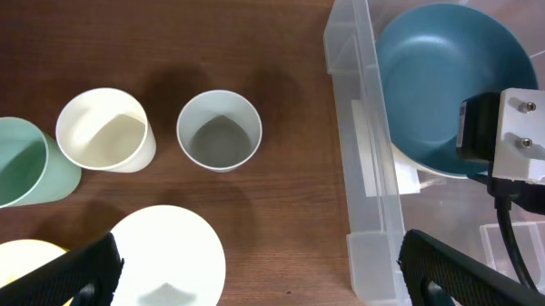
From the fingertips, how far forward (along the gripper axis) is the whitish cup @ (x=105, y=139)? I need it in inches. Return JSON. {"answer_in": 8.8}
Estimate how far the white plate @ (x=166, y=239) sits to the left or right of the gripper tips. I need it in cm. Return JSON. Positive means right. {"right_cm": -10.1}
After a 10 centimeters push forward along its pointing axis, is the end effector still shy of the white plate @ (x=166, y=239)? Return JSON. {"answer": true}
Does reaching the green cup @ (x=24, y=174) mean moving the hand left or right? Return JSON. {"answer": "left"}
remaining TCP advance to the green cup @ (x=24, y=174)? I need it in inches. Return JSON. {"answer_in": 7.6}
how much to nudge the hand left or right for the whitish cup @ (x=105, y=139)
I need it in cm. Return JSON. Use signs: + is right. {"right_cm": -17.5}
